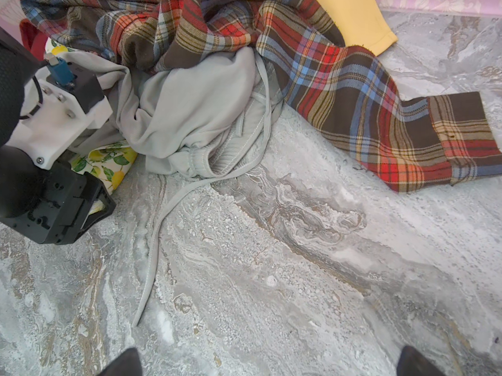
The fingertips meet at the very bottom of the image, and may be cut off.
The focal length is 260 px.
how far up or down should you move the gripper, in its own frame, to line up on the cloth at (347, 0) (mm)? A rough figure will do. Format: JSON Use signs: + is down.

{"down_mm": -159}

How far past the fingertips, in the pointing direction, is the cloth at (347, 0) (mm)? A rough figure will do. Format: JSON

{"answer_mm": 338}

Need to know: does aligning with the cloth at (347, 0) require a leftward move of the jaws? Format: JSON

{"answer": false}

